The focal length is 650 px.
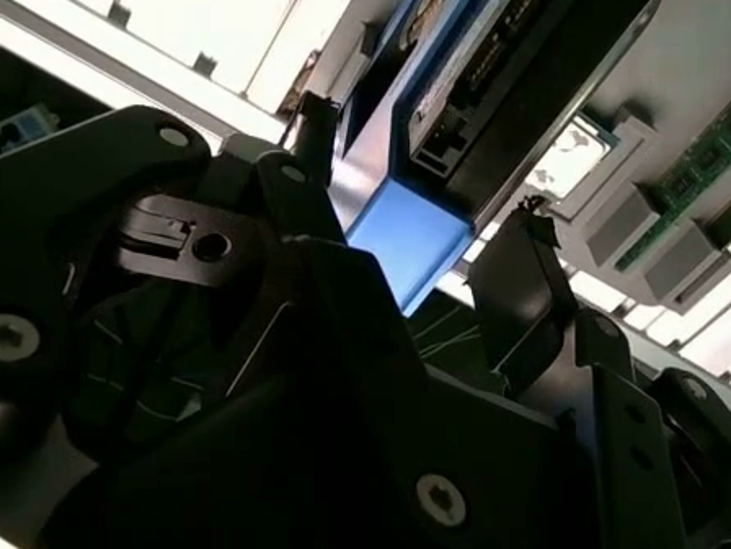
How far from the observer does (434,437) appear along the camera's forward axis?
0.072m

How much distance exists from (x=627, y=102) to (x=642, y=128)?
0.013 m

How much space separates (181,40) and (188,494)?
24.3 centimetres

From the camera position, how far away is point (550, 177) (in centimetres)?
27.3

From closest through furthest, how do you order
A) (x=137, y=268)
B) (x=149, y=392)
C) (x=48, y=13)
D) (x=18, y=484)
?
(x=18, y=484)
(x=137, y=268)
(x=48, y=13)
(x=149, y=392)

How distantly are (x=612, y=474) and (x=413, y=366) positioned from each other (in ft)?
0.091

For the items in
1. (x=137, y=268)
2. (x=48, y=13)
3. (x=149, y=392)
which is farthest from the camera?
(x=149, y=392)

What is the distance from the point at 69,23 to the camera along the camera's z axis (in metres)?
0.264

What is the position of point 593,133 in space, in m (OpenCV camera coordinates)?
(0.093, -0.058, 0.261)

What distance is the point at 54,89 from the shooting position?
3.682 feet

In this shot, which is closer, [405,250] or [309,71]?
[405,250]

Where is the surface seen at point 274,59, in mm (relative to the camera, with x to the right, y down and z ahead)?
(-38, -91, 269)

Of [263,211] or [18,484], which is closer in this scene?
[18,484]

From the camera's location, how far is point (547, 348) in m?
0.120

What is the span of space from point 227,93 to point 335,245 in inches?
8.09

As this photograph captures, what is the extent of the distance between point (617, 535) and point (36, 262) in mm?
71

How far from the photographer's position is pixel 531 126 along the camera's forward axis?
12.0 centimetres

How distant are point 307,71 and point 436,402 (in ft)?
0.726

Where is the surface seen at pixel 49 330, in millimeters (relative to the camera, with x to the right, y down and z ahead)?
(-32, 6, 65)

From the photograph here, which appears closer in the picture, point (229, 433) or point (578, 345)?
point (229, 433)

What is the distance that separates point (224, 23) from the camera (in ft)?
0.858

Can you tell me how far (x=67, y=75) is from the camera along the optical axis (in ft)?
0.904

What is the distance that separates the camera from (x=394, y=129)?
0.449 feet
